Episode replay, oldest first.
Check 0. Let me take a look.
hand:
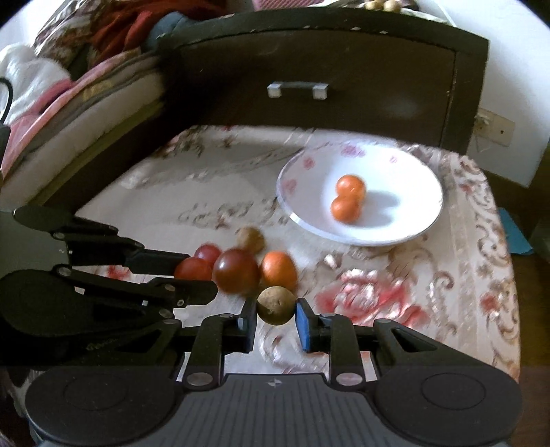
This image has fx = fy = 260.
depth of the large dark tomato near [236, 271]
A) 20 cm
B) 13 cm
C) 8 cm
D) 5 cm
A
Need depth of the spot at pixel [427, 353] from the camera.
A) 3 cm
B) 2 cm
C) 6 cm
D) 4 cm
C
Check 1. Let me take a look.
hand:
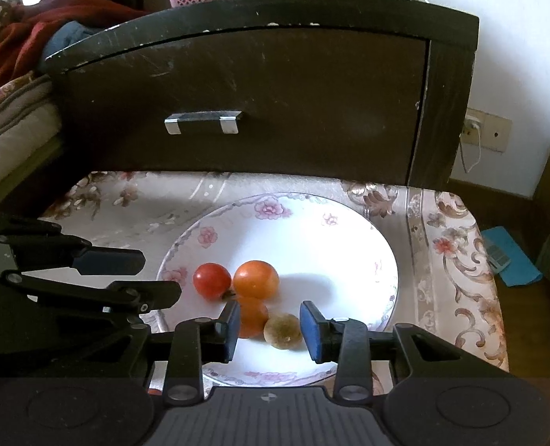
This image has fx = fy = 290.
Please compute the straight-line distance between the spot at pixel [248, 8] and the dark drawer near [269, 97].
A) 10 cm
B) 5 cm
A
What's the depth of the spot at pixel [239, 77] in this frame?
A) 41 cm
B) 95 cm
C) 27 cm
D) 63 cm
C
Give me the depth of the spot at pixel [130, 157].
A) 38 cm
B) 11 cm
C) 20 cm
A
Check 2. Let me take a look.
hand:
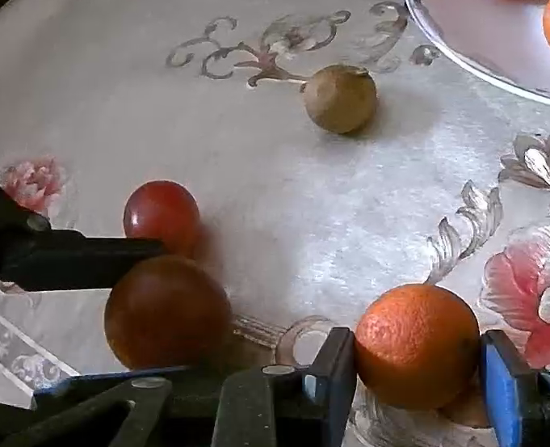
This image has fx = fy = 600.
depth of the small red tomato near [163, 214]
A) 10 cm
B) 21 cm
B
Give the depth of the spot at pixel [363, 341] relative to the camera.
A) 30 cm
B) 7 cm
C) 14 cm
C
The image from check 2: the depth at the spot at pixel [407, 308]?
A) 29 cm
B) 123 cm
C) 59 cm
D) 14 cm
D
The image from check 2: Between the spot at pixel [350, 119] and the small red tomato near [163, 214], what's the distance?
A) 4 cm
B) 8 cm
B
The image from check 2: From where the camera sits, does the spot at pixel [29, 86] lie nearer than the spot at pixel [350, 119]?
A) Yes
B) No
B
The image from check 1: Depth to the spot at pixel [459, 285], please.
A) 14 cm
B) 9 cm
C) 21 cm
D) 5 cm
C
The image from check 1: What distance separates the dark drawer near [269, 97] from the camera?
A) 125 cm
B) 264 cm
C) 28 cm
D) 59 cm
C
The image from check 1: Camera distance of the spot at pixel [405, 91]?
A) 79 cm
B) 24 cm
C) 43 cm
B
